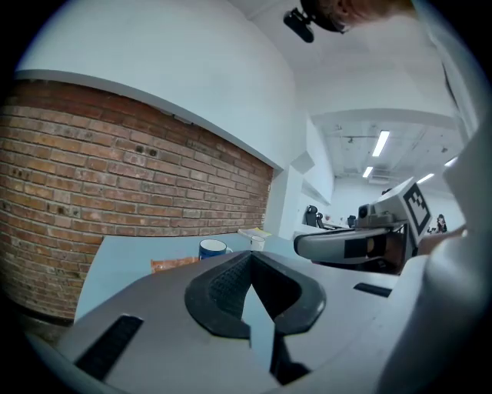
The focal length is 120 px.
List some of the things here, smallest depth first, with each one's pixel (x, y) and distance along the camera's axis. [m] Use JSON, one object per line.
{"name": "orange snack packet", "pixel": [157, 265], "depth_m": 0.241}
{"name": "blue mug", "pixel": [210, 248], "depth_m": 0.279}
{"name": "white cup", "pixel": [257, 243], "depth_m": 0.575}
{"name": "black office chair", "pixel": [311, 211], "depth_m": 2.299}
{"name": "black office chair", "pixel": [319, 215], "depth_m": 2.565}

